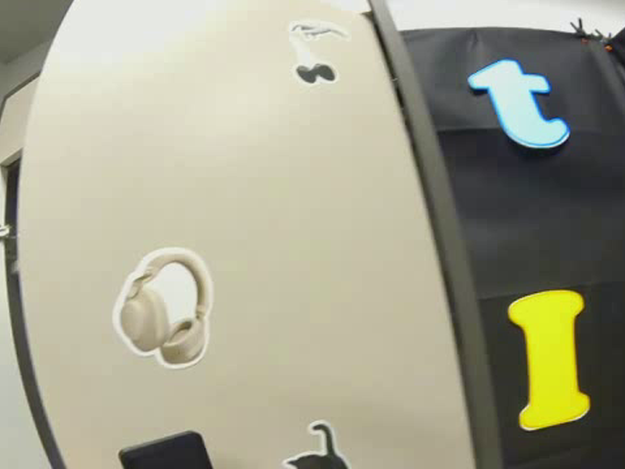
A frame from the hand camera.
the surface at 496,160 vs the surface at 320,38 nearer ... The surface at 320,38.
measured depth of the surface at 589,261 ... 68.8 cm.
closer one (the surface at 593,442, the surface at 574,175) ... The surface at 593,442.
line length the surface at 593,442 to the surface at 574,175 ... 63.4 cm.
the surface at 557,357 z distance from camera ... 64.4 cm.
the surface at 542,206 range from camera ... 72.9 cm.
